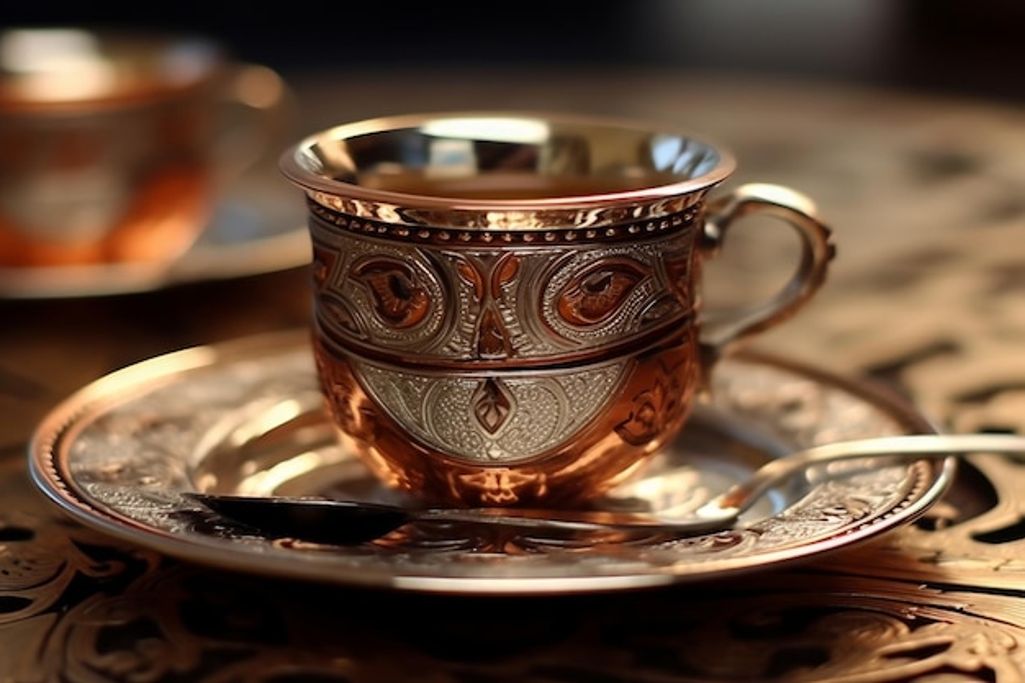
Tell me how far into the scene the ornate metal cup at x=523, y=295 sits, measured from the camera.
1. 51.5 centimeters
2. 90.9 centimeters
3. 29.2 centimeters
3
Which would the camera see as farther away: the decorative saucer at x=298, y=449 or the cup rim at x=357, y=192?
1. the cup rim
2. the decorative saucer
2
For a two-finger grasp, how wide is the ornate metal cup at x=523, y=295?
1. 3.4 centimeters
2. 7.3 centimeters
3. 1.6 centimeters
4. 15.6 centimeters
2
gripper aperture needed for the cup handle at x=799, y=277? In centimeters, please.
2.0 centimeters.
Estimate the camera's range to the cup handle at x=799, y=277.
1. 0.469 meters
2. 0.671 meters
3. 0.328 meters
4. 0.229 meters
3
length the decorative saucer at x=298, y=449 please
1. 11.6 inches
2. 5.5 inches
2
